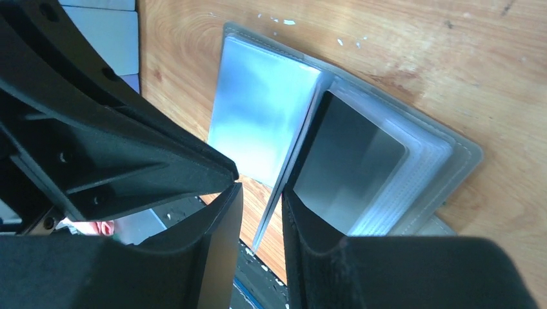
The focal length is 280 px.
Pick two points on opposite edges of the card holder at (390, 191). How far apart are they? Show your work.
True size ≈ 14.6 cm
Opposite edges: (211, 122), (431, 216)
Size in the image = √((431 − 211)² + (216 − 122)²) = 239 px
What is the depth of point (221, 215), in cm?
9.6
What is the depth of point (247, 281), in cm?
30.6
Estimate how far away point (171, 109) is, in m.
0.313
